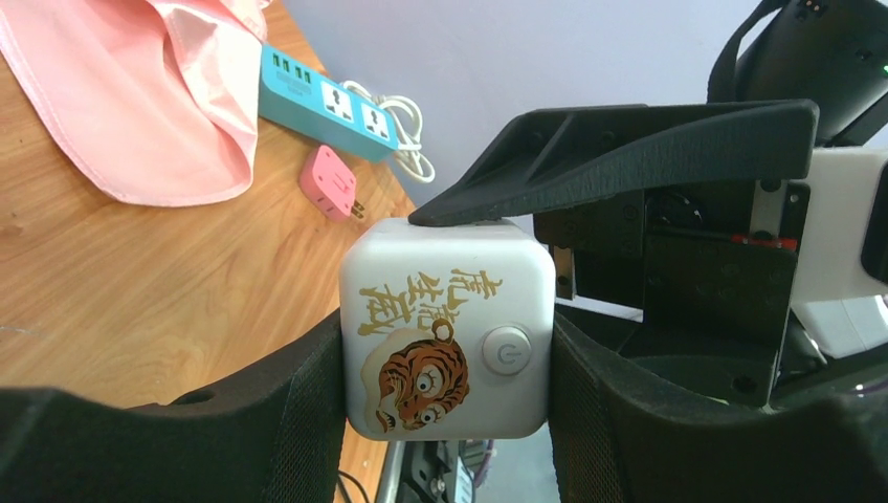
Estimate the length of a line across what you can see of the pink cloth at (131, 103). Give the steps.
Real size ≈ 13.9 cm
Edge pixels: (32, 103), (257, 103)
Size in the image = 257 - 32 = 225 px
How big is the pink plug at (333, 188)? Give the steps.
Real size ≈ 5.9 cm
Edge pixels: (307, 159), (351, 208)
Size in the image = √((351 - 307)² + (208 - 159)²) = 66 px
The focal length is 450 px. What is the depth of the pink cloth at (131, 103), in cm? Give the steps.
Depth = focal length · real size / size in the image = 450 · 13.9 / 225 = 27.8 cm
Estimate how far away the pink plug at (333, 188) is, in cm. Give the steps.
Depth = focal length · real size / size in the image = 450 · 5.9 / 66 = 40.2 cm
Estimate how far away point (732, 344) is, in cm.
17.0
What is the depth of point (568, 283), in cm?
20.9
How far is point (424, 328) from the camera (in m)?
0.115
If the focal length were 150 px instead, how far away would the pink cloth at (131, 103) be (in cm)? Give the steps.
Depth = focal length · real size / size in the image = 150 · 13.9 / 225 = 9.3 cm
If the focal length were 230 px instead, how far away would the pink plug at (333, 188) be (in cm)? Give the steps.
Depth = focal length · real size / size in the image = 230 · 5.9 / 66 = 20.6 cm
